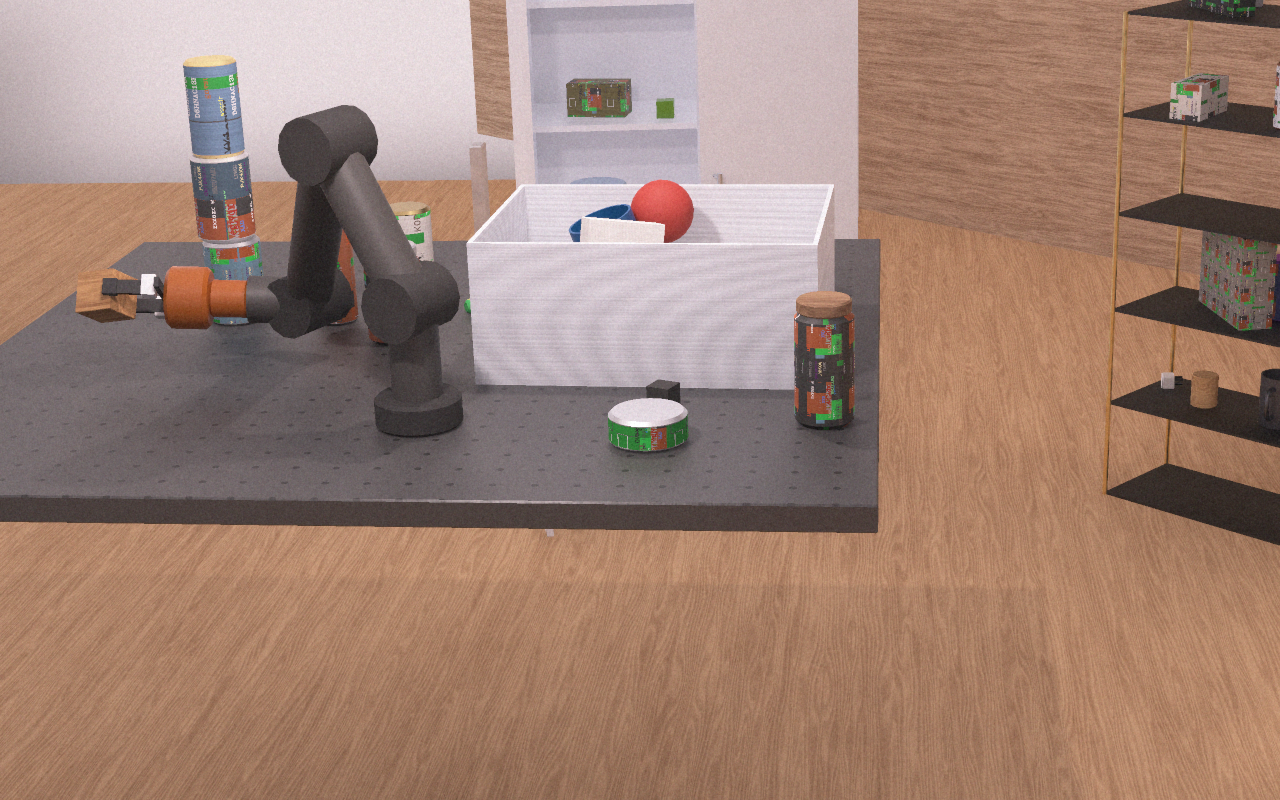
Behind the jar at pixel (824, 360), at a greater camera distance, sits pixel (710, 53), by 1.77 meters.
Behind the can at pixel (214, 106), at a greater camera distance, sits pixel (1099, 482), by 1.67 meters.
Behind the block at pixel (100, 303), at a greater camera distance, sits pixel (589, 179), by 0.37 meters.
Behind pixel (410, 397), at a greater camera distance, sits pixel (1026, 522), by 1.81 meters.
In camera coordinates, pixel (149, 371) has a depth of 2.42 meters.
